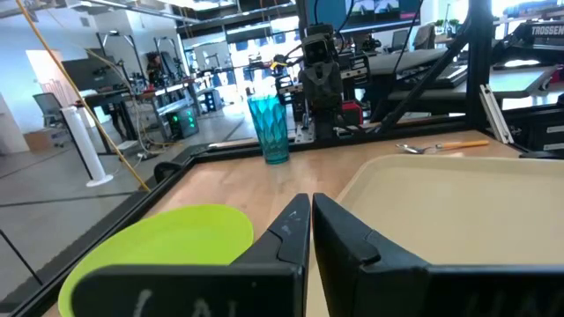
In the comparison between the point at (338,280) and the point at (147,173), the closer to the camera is the point at (338,280).
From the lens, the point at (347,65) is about 21.3 inches away.
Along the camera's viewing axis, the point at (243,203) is 20.6 inches out.
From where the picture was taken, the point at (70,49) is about 181.6 inches away.
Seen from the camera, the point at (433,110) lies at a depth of 32.3 inches.
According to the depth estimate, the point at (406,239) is 13.9 inches from the camera.
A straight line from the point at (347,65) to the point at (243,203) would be 12.8 inches long.
